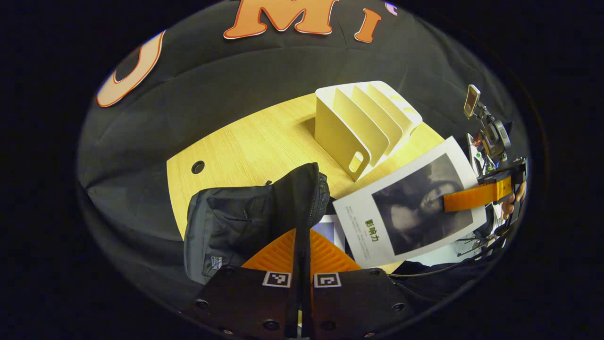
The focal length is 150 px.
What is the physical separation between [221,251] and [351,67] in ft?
3.056

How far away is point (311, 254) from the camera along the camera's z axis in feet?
0.309

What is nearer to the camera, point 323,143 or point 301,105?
point 323,143

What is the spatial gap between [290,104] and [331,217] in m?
0.554

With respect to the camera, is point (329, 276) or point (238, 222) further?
point (238, 222)

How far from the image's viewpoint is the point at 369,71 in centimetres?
59.9

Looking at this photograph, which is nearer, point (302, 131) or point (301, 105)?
point (302, 131)

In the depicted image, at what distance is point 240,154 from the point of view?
1.515ft

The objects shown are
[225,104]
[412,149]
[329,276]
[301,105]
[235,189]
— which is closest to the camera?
[329,276]

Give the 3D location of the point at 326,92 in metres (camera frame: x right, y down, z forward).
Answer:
(0.073, -0.256, 0.367)

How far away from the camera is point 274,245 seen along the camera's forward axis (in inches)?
4.19

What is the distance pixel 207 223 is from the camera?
27.2 centimetres

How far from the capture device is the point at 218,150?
47.0 cm

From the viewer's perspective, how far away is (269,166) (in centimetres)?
43.6

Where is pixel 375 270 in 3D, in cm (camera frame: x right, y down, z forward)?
(4.4, 6.5, 6.2)

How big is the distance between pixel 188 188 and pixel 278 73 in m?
0.539

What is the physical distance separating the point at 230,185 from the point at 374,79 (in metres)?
1.031

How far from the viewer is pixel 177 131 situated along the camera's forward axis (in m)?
0.378

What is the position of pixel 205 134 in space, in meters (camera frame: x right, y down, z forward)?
(-0.377, -0.171, 0.496)

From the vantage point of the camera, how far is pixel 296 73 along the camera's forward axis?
1.511 feet

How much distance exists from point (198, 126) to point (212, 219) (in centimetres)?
38.5

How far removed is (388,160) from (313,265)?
0.497m

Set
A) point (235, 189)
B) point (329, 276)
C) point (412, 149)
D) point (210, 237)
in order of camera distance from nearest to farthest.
point (329, 276) < point (210, 237) < point (235, 189) < point (412, 149)
